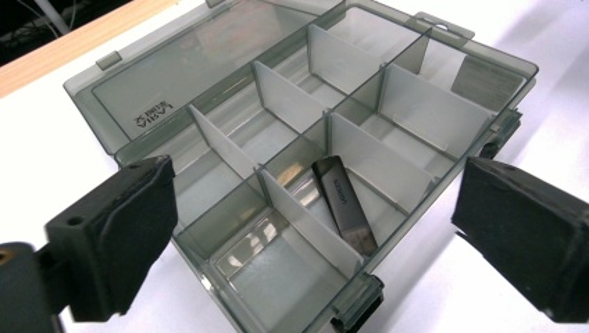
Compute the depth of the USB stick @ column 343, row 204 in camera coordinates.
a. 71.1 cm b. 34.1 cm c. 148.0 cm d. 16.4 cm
d
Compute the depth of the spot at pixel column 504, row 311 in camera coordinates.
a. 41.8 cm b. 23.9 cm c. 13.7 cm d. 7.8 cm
c
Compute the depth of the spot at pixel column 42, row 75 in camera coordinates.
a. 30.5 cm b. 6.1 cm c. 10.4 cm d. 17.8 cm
a
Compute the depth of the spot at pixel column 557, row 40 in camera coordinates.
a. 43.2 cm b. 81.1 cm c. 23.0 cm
c
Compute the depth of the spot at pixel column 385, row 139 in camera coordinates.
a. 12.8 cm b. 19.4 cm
b
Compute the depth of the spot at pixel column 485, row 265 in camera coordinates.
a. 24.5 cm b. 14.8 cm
b
